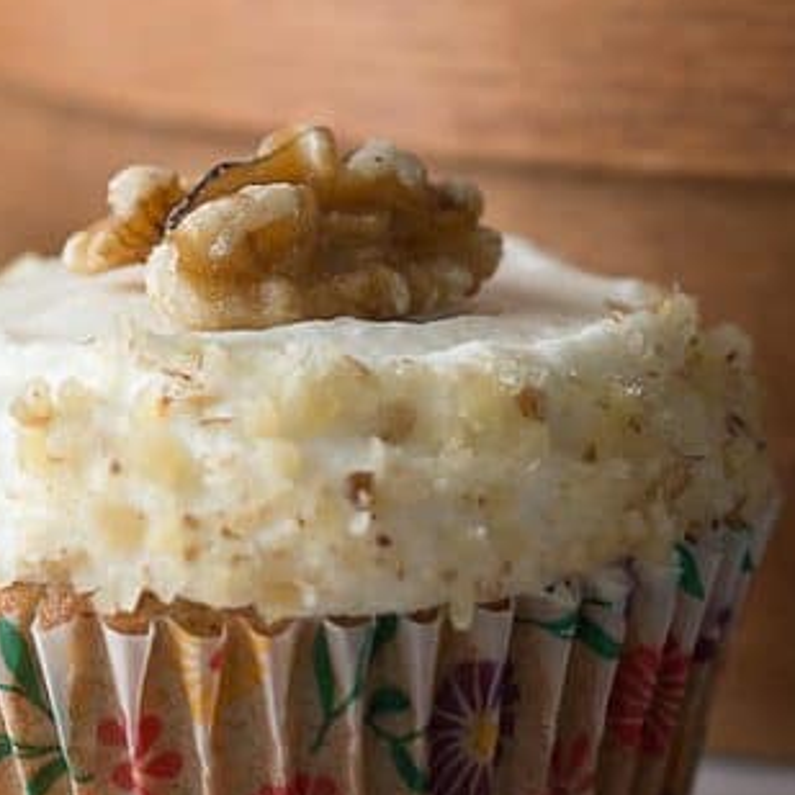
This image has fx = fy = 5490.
- What's the distance from my viewpoint to the cupcake @ (292, 585)? Tell me briefly.
- Close to 37.7 centimetres.
- What's the distance from my viewpoint to the walnut half on top @ (297, 235)? Tell me briefly.
- Maybe 38.8 centimetres.
- Next, the distance between the point at (423, 580) and the colorful paper wrapper @ (302, 783). Tell me briefly.
- Straight line: 1.8 centimetres.
- Estimate the distance between the camera and the colorful paper wrapper @ (302, 783). Tell me briefly.
- Depth: 38.5 centimetres.
- The point at (580, 356) — depth? Tell me briefly.
- Depth: 38.6 centimetres.
- How far off is the point at (14, 603) from whoever took this picture? Tell me briefly.
- Estimated at 38.4 centimetres.
- How far is the point at (423, 580) from me, looking through this camera? Answer in a sentence.
- Its depth is about 37.8 centimetres.
- The point at (713, 83) is how far from the camera? Answer in a sentence.
- That's 42.9 centimetres.
